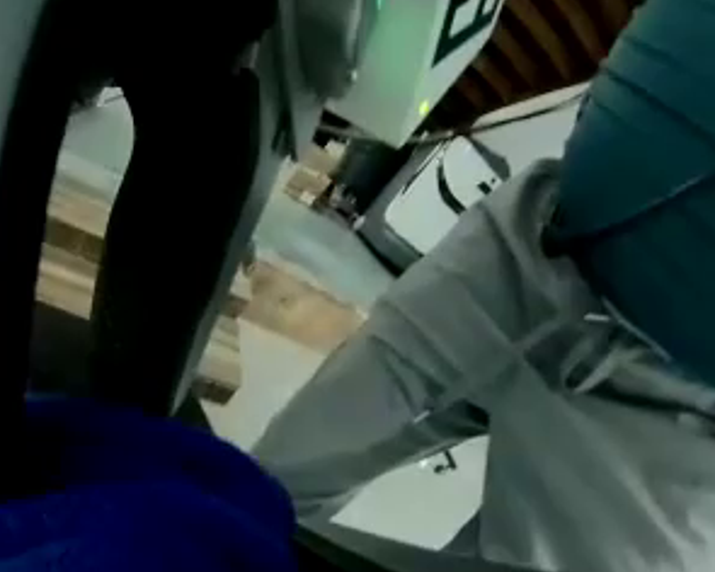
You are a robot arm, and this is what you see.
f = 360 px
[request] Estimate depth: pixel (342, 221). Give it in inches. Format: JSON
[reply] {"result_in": 113.3}
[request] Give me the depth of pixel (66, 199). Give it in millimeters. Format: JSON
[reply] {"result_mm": 980}
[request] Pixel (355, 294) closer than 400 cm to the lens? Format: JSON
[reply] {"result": true}
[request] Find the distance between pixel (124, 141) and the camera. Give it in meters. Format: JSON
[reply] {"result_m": 1.509}
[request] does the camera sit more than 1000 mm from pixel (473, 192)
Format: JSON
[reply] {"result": true}
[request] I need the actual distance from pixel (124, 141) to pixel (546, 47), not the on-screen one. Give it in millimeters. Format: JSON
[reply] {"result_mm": 2800}
